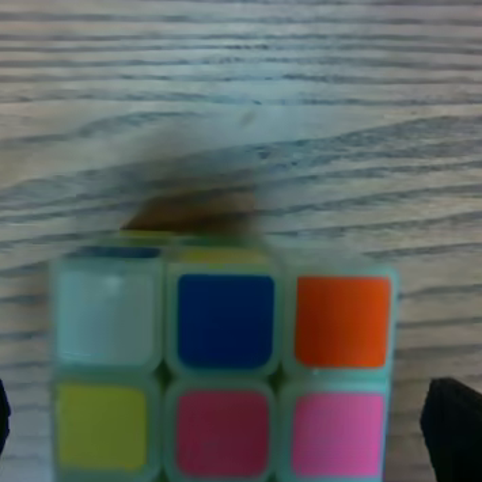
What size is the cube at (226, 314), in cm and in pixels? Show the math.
Real size ≈ 1.5 cm
Edges: (226, 274), (226, 368)
Apparent size = 368 - 274 = 94 px
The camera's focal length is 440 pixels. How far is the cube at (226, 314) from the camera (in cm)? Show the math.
Depth = focal length · real size / apparent size = 440 · 1.5 / 94 = 7.0 cm
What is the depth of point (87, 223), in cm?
12.4
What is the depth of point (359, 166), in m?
0.123
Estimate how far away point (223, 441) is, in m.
0.071
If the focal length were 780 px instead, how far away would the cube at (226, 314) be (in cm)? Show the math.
Depth = focal length · real size / apparent size = 780 · 1.5 / 94 = 12.4 cm
